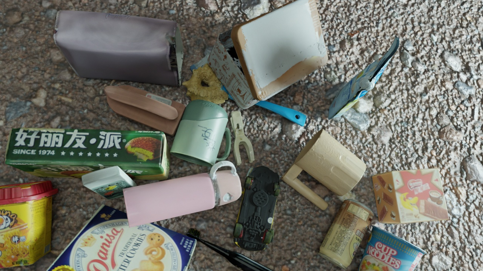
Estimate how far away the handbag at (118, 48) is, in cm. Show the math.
Edges: (54, 41), (183, 53)
Actual size ≈ 23.5 cm
Size in pixels = √((183 − 54)² + (53 − 41)²) = 130 px
Focal length ≈ 350 px
Depth = focal length × actual size ÷ size in pixels = 350 × 23.5 ÷ 130 = 63.3 cm
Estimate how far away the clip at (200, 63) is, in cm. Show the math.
Edges: (190, 69), (209, 54)
Actual size ≈ 4.9 cm
Size in pixels = √((209 − 190)² + (69 − 54)²) = 24 px
Depth = focal length × actual size ÷ size in pixels = 350 × 4.9 ÷ 24 = 71.5 cm
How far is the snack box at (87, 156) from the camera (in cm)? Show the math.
Edges: (6, 152), (169, 156)
Actual size ≈ 28.0 cm
Size in pixels = √((169 − 6)² + (156 − 152)²) = 163 px
Depth = focal length × actual size ÷ size in pixels = 350 × 28.0 ÷ 163 = 60.1 cm
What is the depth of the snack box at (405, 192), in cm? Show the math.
Edges: (374, 196), (444, 196)
Actual size ≈ 13.0 cm
Size in pixels = 444 − 374 = 70 px
Depth = focal length × actual size ÷ size in pixels = 350 × 13.0 ÷ 70 = 65.0 cm
